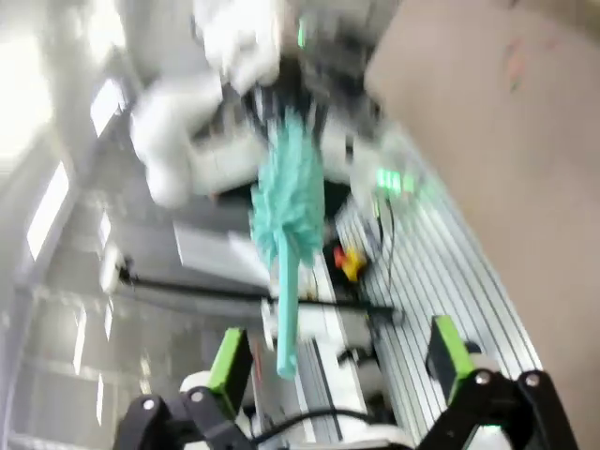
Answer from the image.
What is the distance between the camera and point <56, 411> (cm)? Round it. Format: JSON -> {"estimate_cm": 174}
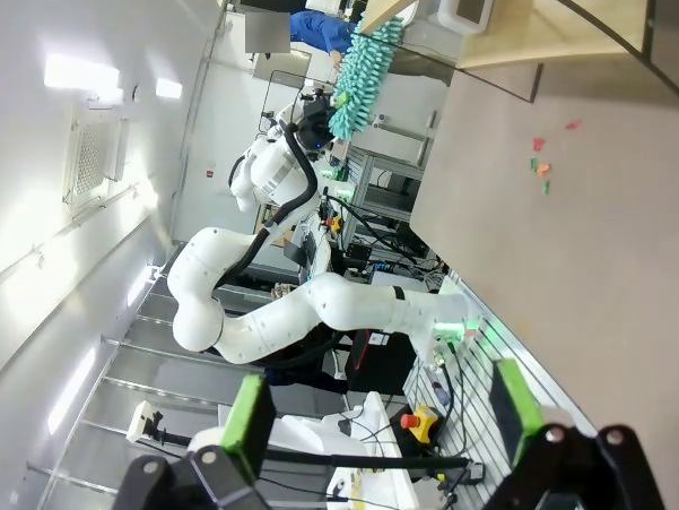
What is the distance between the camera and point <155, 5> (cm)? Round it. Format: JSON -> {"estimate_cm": 281}
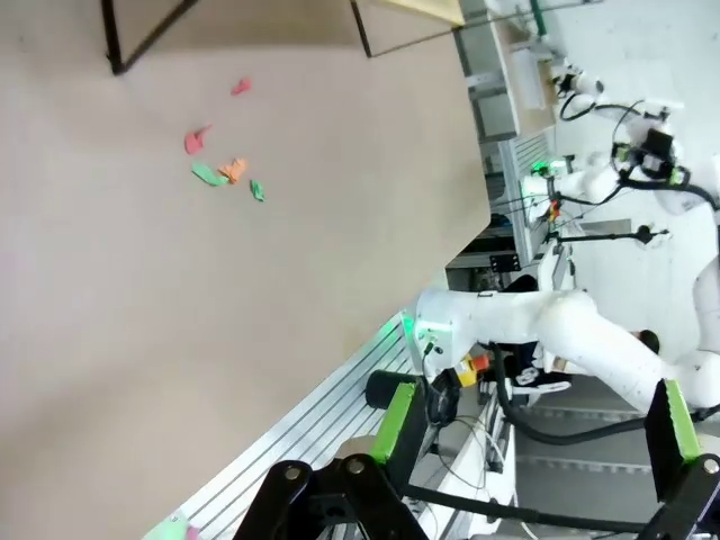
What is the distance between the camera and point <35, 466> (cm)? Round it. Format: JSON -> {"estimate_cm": 23}
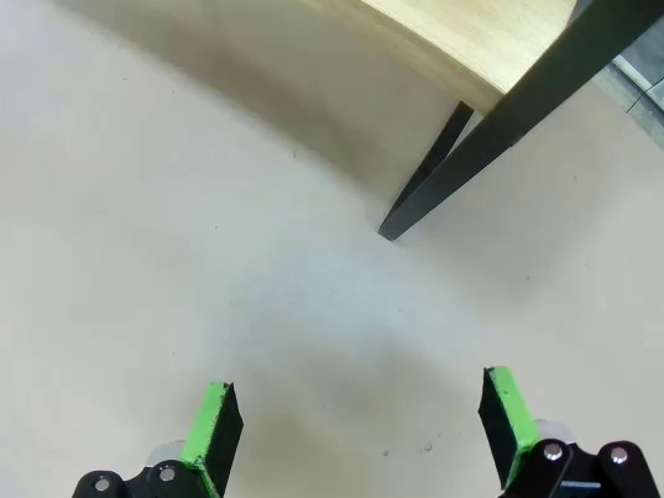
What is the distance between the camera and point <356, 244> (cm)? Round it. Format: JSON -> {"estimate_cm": 25}
